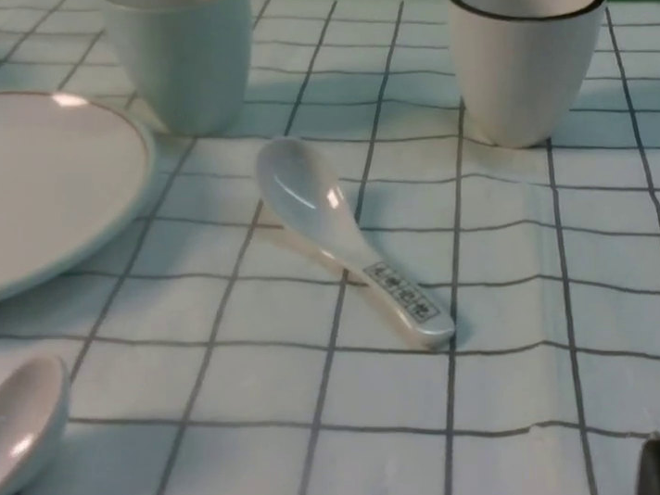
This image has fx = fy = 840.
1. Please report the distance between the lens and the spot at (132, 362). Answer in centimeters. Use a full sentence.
In camera coordinates, the spot at (132, 362) has a depth of 34.5 cm.
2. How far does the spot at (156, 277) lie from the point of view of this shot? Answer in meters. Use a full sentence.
The range from the camera to the spot at (156, 277) is 0.386 m.
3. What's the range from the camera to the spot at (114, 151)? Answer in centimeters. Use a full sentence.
The spot at (114, 151) is at a depth of 44.7 cm.
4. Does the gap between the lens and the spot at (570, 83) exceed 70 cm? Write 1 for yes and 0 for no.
0
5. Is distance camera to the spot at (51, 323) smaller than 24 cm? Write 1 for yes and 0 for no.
0
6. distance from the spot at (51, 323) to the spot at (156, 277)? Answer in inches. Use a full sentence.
distance from the spot at (51, 323) to the spot at (156, 277) is roughly 1.8 in
